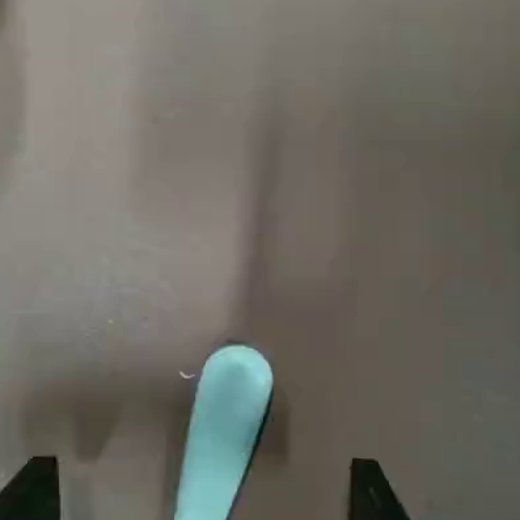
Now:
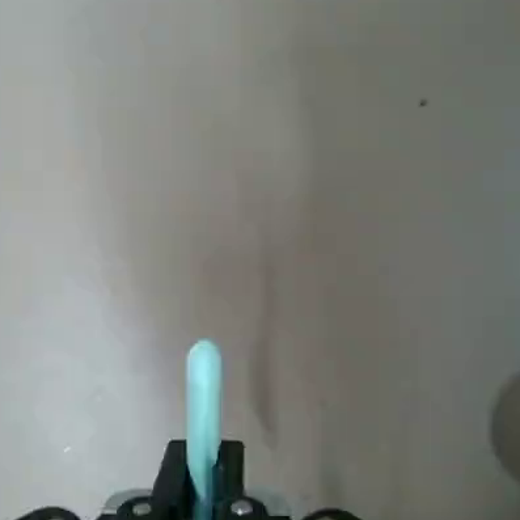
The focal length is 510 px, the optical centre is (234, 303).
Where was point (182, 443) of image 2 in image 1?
on the gripper
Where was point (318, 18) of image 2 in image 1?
out of view
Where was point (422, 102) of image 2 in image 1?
out of view
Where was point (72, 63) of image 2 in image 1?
out of view
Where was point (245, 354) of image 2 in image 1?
out of view
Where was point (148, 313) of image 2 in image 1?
[416, 165]
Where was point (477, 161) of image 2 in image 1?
out of view
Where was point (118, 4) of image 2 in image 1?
out of view
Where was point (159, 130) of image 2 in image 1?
out of view
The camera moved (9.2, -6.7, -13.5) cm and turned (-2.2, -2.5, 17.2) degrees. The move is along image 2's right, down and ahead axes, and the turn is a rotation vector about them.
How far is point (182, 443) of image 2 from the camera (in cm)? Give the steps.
Match in image 1: it moves with the camera, so can't triangulate
Depth ≈ 14.7 cm
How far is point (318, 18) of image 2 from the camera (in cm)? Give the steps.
Match in image 1: out of view, so can't triangulate
Depth ≈ 25.7 cm
